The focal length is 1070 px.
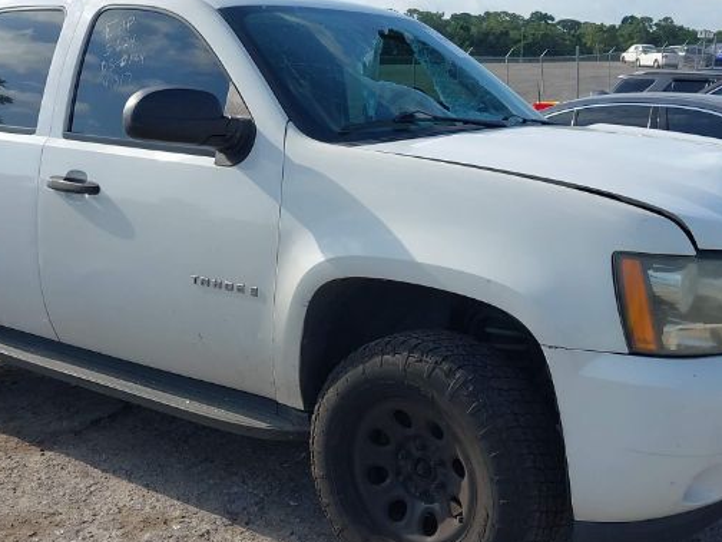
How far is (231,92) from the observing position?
3783 millimetres

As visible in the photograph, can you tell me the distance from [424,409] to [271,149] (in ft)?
3.35

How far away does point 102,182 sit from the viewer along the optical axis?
401 cm

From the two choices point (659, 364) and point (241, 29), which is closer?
point (659, 364)

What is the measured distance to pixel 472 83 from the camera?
4.56 meters

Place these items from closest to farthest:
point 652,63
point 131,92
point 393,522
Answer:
point 393,522 → point 131,92 → point 652,63

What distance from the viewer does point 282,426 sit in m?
3.63

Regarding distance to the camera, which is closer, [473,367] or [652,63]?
[473,367]

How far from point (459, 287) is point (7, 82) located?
242cm

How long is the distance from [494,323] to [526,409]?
0.43m

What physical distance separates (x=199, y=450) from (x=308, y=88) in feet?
5.87

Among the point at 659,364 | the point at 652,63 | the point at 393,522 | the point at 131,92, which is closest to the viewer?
the point at 659,364

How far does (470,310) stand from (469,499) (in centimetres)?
62

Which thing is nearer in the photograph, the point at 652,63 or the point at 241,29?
the point at 241,29

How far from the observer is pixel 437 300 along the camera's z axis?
3.51 metres

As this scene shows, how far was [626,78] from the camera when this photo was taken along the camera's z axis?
13.6 metres

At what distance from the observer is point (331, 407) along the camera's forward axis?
3417mm

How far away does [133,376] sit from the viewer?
4129mm

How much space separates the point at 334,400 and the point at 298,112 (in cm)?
99

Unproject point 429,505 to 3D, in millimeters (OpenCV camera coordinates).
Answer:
(211, 730, 3350)

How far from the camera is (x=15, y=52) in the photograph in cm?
455

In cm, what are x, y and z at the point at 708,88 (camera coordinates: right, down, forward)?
(347, -183, 1083)

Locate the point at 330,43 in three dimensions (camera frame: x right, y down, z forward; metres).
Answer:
(-0.12, -0.86, 4.07)
